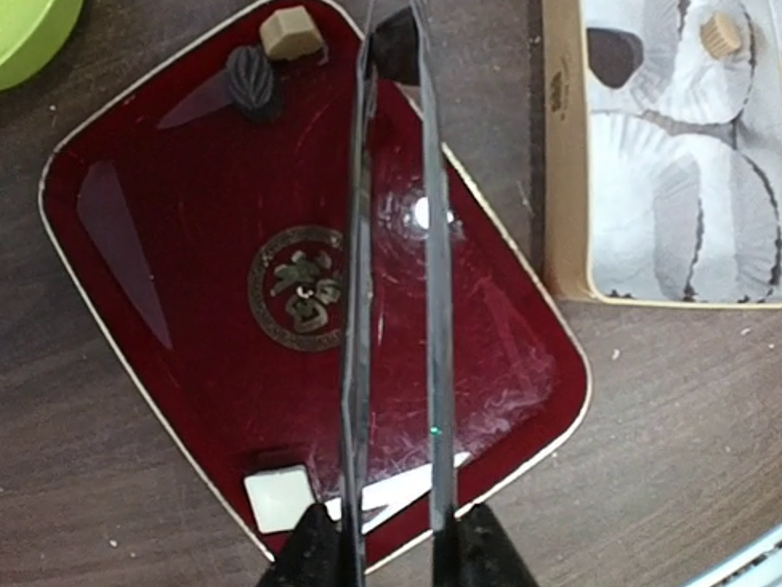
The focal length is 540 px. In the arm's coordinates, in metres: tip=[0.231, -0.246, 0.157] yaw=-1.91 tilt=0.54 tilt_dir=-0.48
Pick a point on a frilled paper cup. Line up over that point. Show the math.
Frilled paper cup: at (736, 268)
Where the gripper would land: (371, 403)
Gap right in the image ≈ 0.189 m
Gap up in the image ≈ 0.060 m
Image right, in the arm's axes = (cos(yaw), sin(yaw)) = (cos(-1.91), sin(-1.91)) = (-0.333, -0.943)
Image up, in the arm's axes = (-sin(yaw), cos(yaw)) = (0.943, -0.333)
Move = gap right · image right + gap up · image up = 0.189 · (-0.333, -0.943) + 0.060 · (0.943, -0.333) = (-0.006, -0.198) m
Target = tip + move = (0.231, -0.246) + (-0.006, -0.198) = (0.225, -0.444) m
Length of the move = √((-0.006)² + (-0.198)²) = 0.198 m
Lined up to begin with (within 0.02 m)? 0.198 ≥ 0.02, so no
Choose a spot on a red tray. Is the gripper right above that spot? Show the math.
Red tray: at (177, 201)
Where the gripper would land: (371, 403)
Gap right in the image ≈ -0.090 m
Gap up in the image ≈ 0.090 m
Image right, in the arm's axes = (cos(yaw), sin(yaw)) = (cos(-1.91), sin(-1.91)) = (-0.333, -0.943)
Image up, in the arm's axes = (-sin(yaw), cos(yaw)) = (0.943, -0.333)
Move = gap right · image right + gap up · image up = -0.090 · (-0.333, -0.943) + 0.090 · (0.943, -0.333) = (0.115, 0.055) m
Target = tip + move = (0.231, -0.246) + (0.115, 0.055) = (0.346, -0.191) m
Length of the move = √(0.115² + 0.055²) = 0.127 m
Lined up (within 0.02 m)? 0.127 ≥ 0.02, so no
